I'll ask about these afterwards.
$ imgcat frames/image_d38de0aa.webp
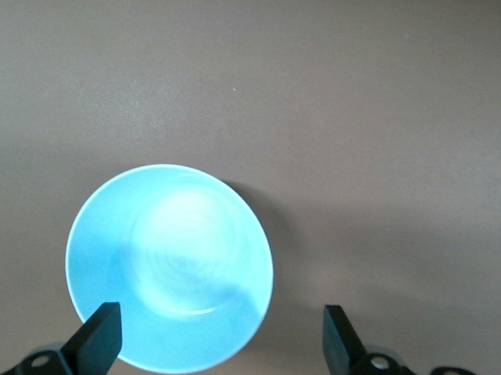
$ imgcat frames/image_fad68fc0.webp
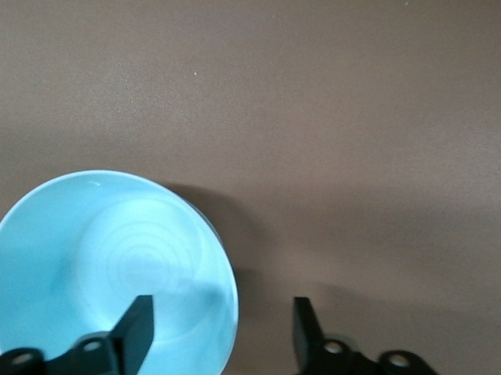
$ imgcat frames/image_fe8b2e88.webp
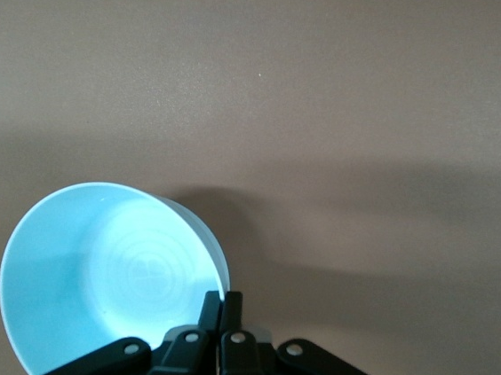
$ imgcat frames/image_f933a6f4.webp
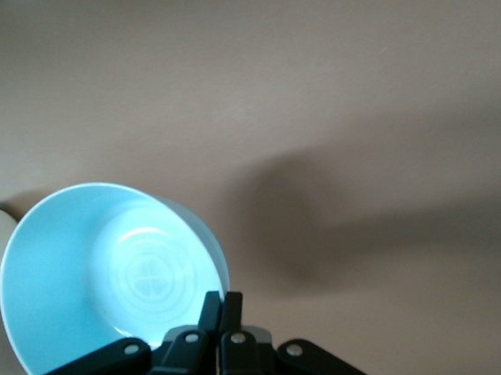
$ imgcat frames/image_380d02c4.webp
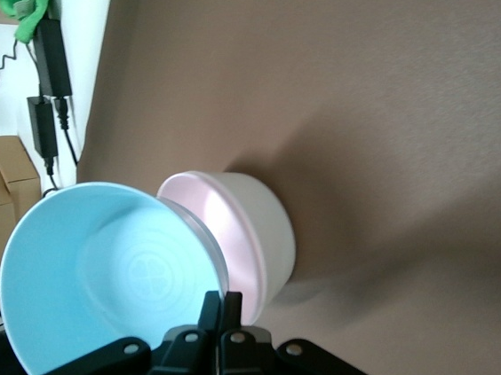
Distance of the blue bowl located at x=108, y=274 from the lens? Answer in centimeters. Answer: The blue bowl located at x=108, y=274 has a depth from the camera of 20.3 centimetres.
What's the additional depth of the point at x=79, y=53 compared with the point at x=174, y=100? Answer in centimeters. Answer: From the camera, the point at x=79, y=53 is more distant than the point at x=174, y=100 by 15.6 centimetres.
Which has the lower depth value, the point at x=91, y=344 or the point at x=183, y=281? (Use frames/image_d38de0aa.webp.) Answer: Comparing the point at x=91, y=344 and the point at x=183, y=281, the smaller distance from the camera belongs to the point at x=91, y=344.
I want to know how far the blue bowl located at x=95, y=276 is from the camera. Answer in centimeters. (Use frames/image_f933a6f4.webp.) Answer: The distance from the camera to the blue bowl located at x=95, y=276 is 20.4 centimetres.
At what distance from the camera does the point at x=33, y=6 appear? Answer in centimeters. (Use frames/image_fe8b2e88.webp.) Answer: The range from the camera to the point at x=33, y=6 is 22.3 centimetres.
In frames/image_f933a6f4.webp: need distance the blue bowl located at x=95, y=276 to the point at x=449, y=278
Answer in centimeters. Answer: The point at x=449, y=278 lies at a distance from the blue bowl located at x=95, y=276 of about 24.7 centimetres.
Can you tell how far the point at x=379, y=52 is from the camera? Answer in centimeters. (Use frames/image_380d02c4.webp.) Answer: From where the picture was taken, the point at x=379, y=52 is about 17.7 centimetres away.
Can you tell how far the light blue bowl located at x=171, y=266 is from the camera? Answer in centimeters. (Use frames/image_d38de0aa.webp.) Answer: The range from the camera to the light blue bowl located at x=171, y=266 is 23.2 centimetres.
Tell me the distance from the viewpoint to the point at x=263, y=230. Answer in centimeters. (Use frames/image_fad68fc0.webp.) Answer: The point at x=263, y=230 sits 18.8 centimetres from the camera.
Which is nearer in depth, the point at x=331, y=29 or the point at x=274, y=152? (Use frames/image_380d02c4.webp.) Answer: Measured from the camera, the closer of the point at x=331, y=29 and the point at x=274, y=152 is the point at x=331, y=29.
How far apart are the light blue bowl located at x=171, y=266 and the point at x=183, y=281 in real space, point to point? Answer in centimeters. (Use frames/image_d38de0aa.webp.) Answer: The segment joining the light blue bowl located at x=171, y=266 and the point at x=183, y=281 has a length of 1.3 centimetres.
